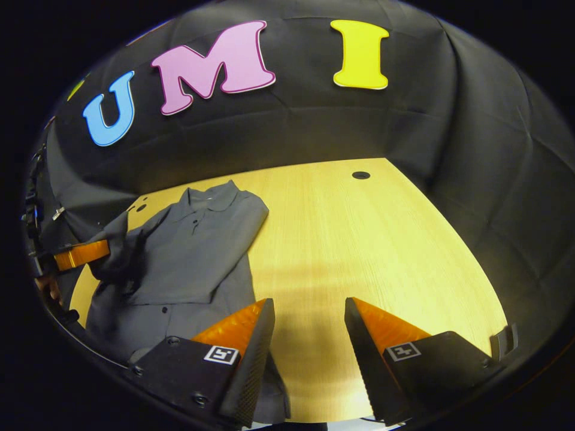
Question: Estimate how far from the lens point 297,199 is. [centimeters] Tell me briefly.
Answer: The depth of point 297,199 is 47.8 centimetres.

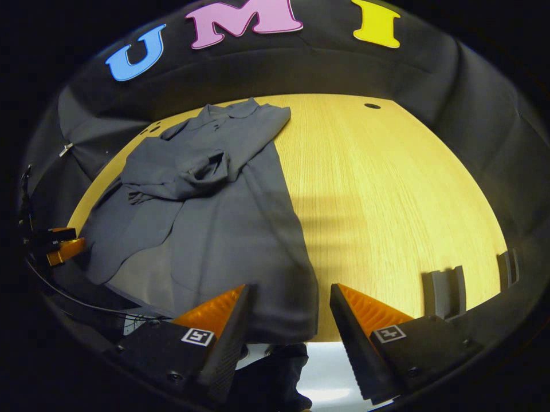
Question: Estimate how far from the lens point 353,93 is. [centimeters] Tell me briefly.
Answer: The depth of point 353,93 is 52.4 centimetres.

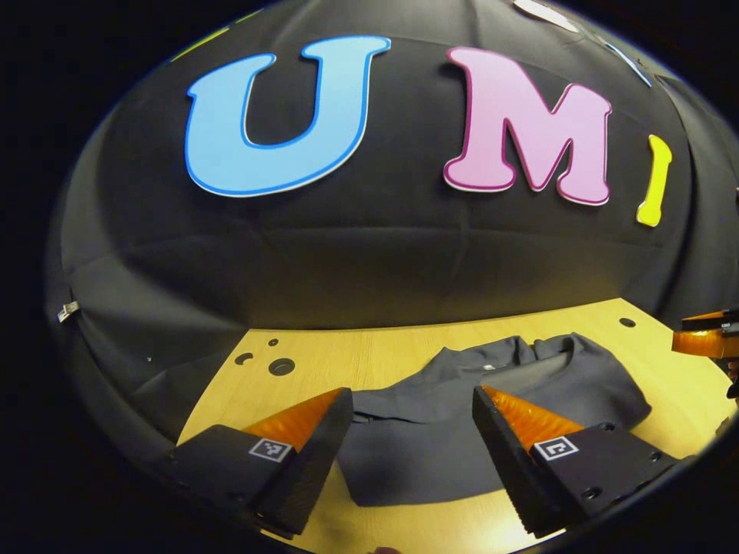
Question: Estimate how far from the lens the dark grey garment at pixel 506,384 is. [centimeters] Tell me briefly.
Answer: The depth of the dark grey garment at pixel 506,384 is 31.5 centimetres.

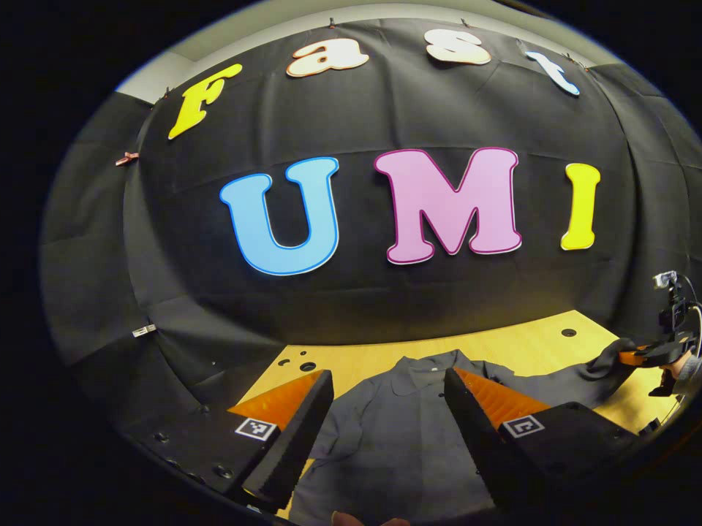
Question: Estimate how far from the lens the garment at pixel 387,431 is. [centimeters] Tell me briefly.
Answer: The depth of the garment at pixel 387,431 is 36.7 centimetres.

